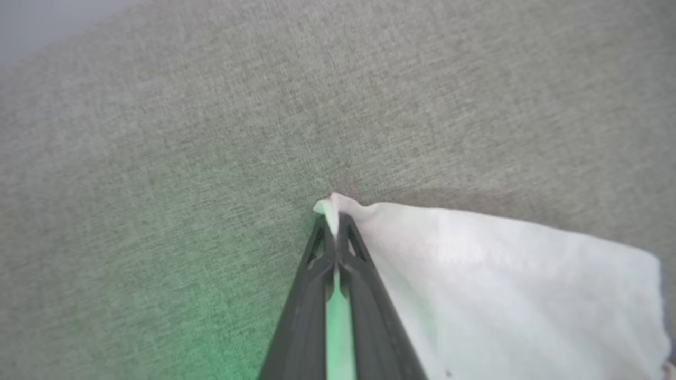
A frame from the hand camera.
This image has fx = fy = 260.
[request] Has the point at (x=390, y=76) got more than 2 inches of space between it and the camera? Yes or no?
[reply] Yes
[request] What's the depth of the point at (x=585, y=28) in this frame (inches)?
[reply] 4.1 inches
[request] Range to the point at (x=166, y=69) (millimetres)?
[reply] 99 millimetres
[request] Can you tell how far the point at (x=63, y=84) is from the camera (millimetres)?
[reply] 98 millimetres
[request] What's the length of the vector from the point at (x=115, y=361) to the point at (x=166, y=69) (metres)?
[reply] 0.111 metres
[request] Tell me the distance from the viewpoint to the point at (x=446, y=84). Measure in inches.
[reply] 3.9 inches
